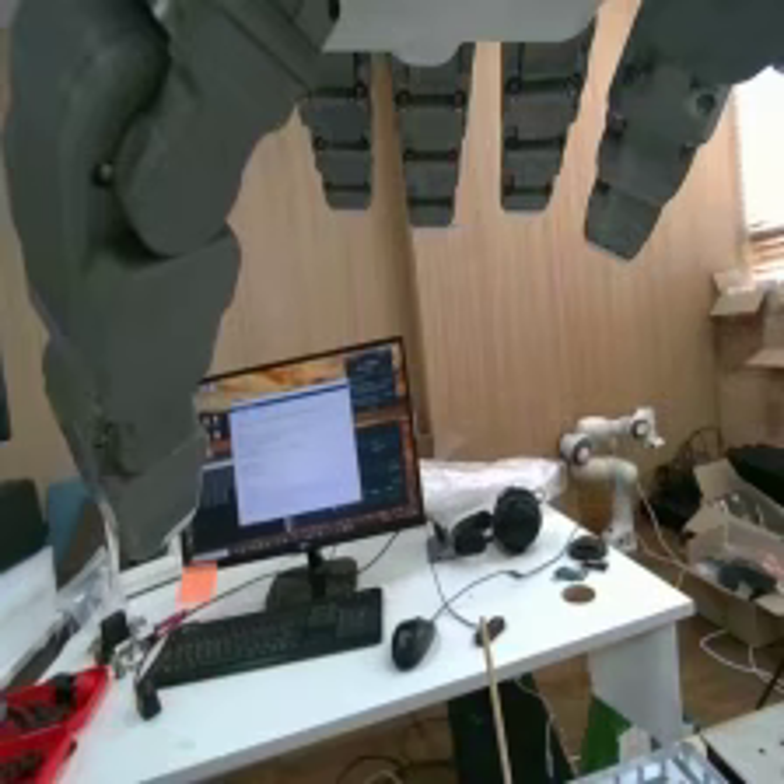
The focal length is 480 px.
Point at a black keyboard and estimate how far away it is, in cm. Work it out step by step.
Pixel: (253, 642)
Opposite edges: (156, 660), (379, 615)
Size in pixels = sqrt((379 - 156)^2 + (660 - 615)^2) = 227 px
Physical size: about 42.2 cm
Depth = focal length * physical size / size in pixels = 480 * 42.2 / 227 = 89.2 cm
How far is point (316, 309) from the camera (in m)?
2.687
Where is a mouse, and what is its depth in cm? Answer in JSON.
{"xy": [411, 642], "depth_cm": 77.4}
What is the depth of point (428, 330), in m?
2.581
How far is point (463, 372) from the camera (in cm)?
262.1
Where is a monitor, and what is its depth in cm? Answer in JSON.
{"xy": [309, 456], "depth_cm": 105.5}
